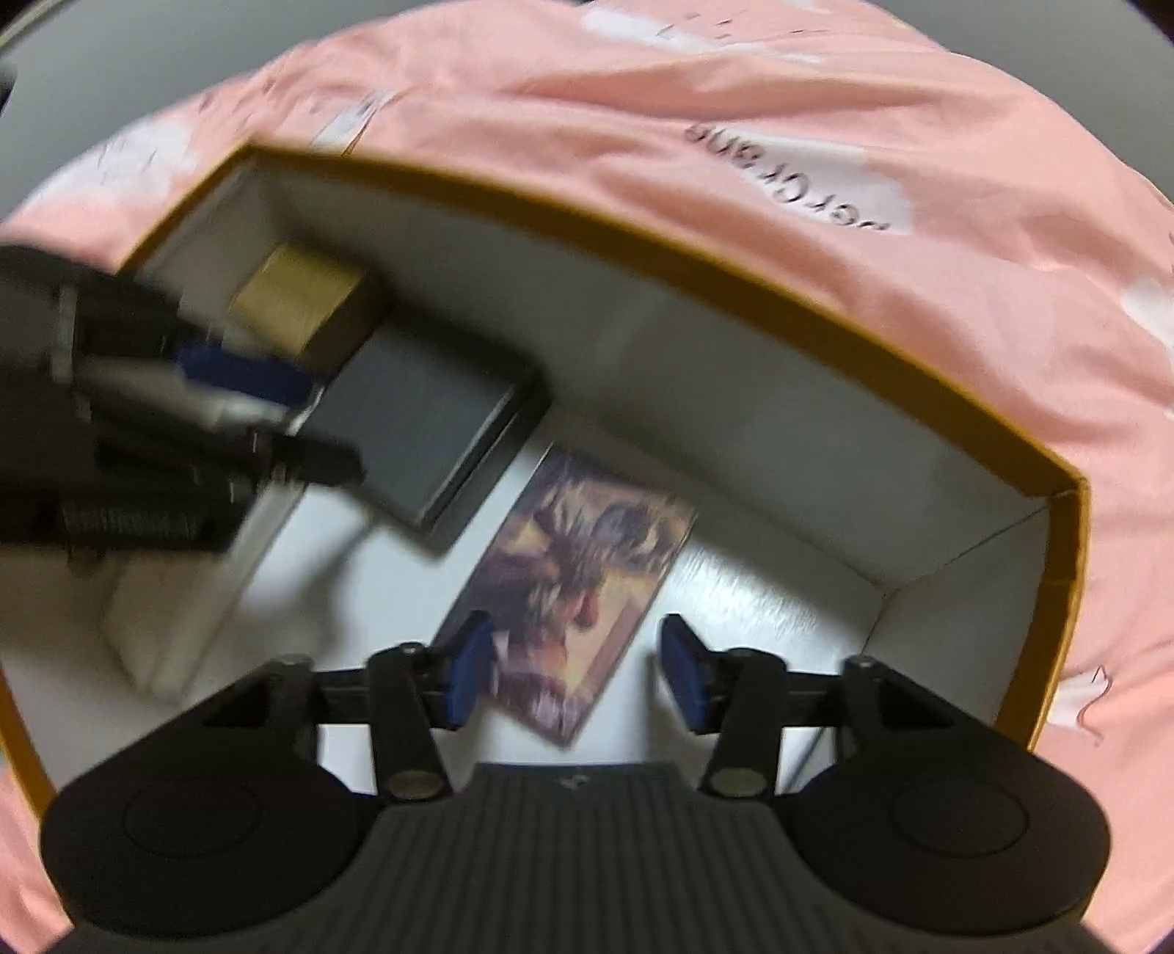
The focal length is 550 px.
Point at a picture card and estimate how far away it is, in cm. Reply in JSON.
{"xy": [587, 579], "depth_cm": 17.8}
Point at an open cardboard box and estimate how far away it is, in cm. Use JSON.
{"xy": [954, 410], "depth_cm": 9.6}
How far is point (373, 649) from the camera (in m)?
0.196
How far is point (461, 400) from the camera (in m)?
0.196
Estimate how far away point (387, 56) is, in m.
0.351
